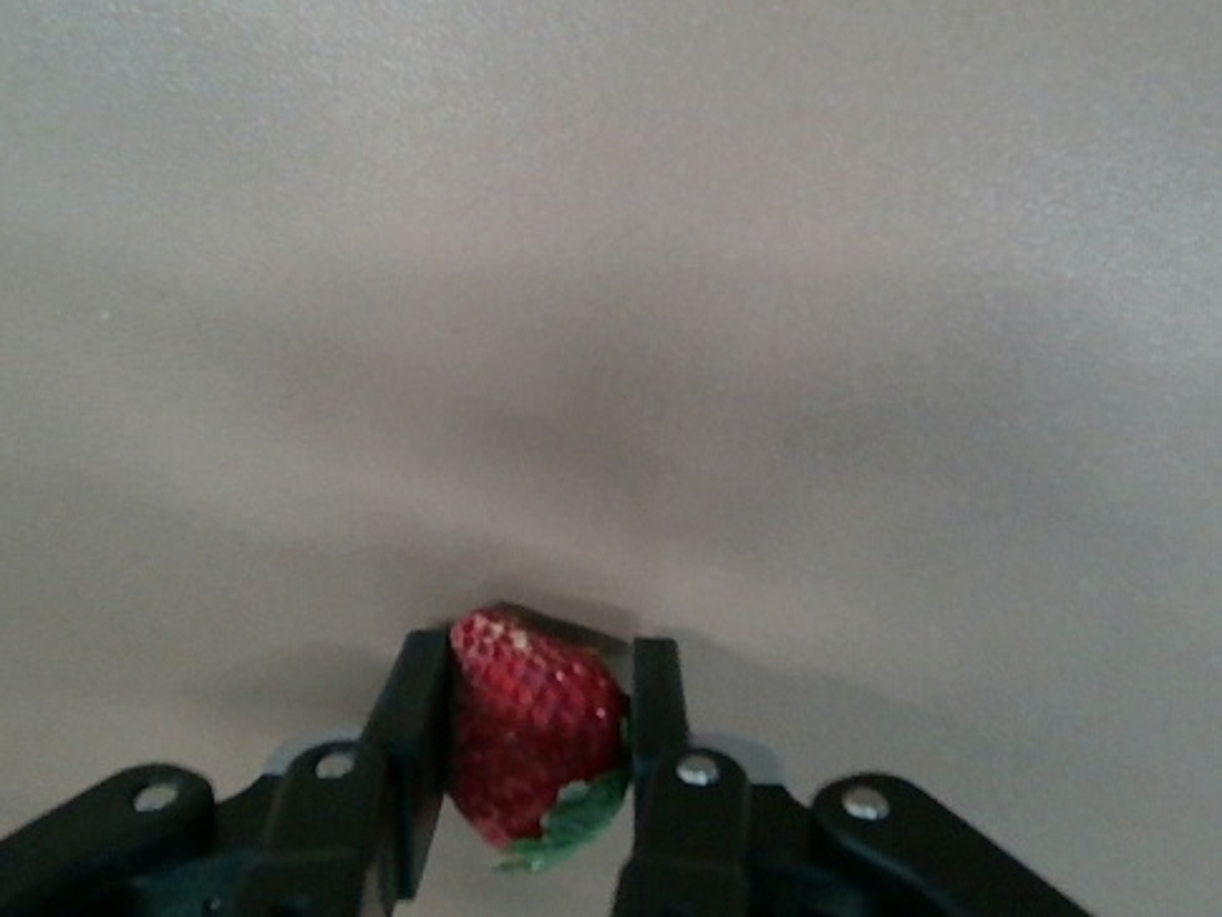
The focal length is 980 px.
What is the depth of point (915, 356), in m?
0.16
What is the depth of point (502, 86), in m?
0.15
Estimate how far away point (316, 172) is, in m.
0.15
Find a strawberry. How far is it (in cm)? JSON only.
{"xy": [540, 706], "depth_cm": 14.3}
